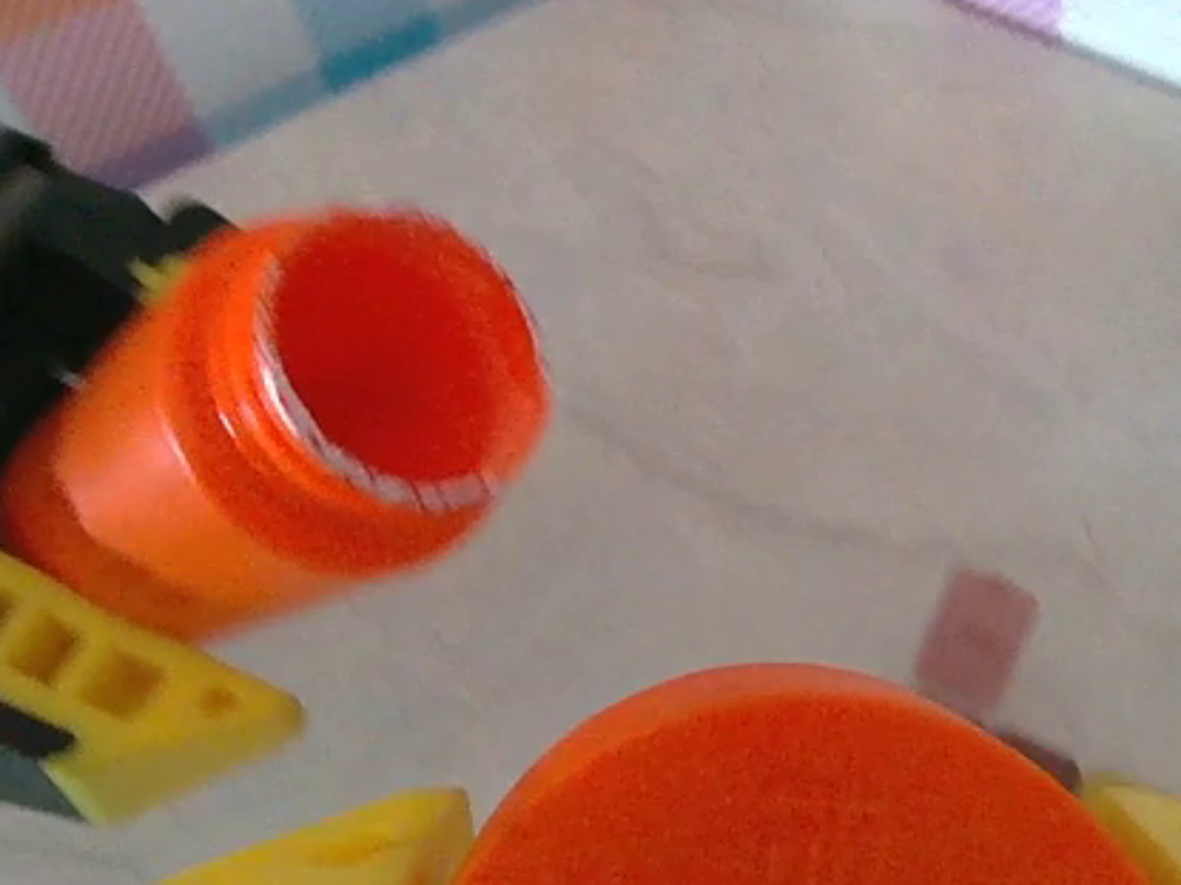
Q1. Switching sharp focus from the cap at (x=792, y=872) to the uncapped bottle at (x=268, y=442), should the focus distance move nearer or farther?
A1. farther

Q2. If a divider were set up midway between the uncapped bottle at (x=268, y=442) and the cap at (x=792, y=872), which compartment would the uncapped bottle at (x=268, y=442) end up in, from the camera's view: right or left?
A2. left

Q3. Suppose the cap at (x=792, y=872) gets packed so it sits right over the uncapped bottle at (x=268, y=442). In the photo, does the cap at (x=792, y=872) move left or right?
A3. left

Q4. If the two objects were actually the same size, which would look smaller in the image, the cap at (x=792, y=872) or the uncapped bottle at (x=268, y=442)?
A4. the uncapped bottle

